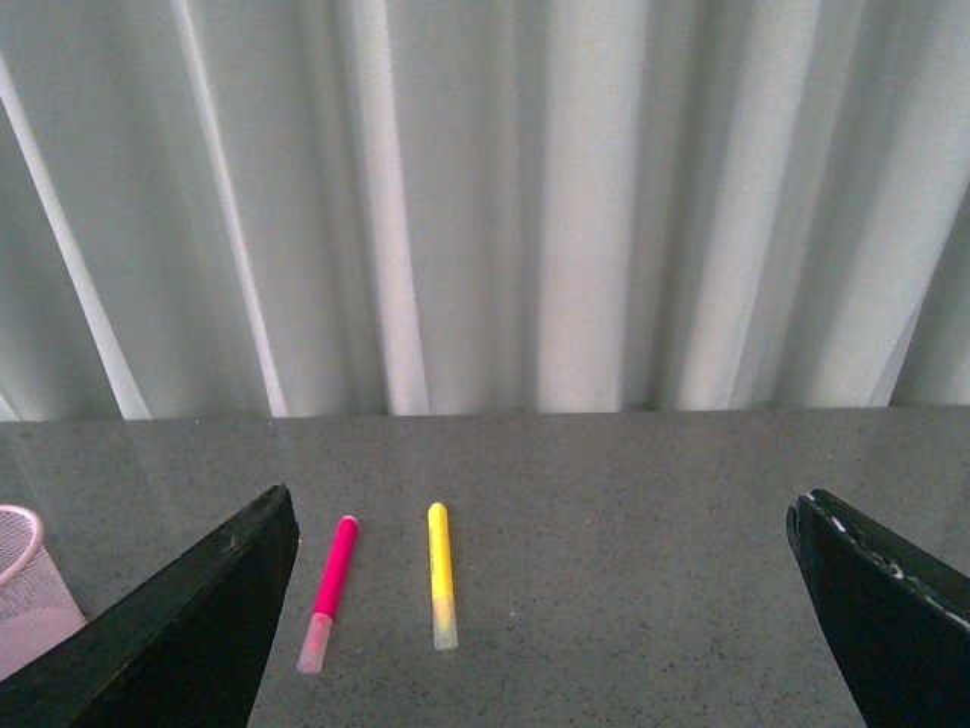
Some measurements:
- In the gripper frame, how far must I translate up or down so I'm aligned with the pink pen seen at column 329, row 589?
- down: 285 millimetres
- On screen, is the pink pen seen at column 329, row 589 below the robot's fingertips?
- yes
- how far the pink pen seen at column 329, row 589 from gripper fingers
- 382 millimetres
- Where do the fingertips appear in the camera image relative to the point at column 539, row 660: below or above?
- above
